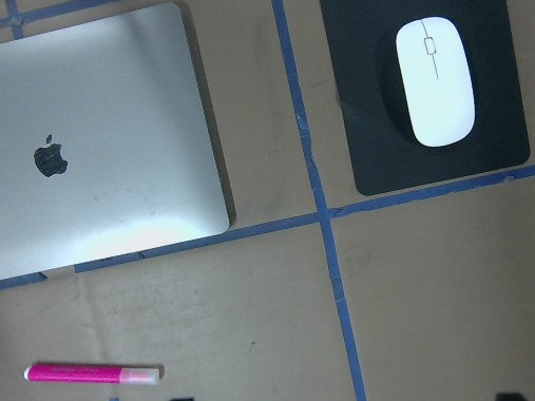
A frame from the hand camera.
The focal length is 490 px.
From the point of view of a person staring straight into this camera, is the white mouse toward their left or right?
1. right
2. left
-> 2
Of two statements, 'the white mouse is left of the centre' and 'the white mouse is right of the centre', which is false, the second or the first?
1. the second
2. the first
-> 2
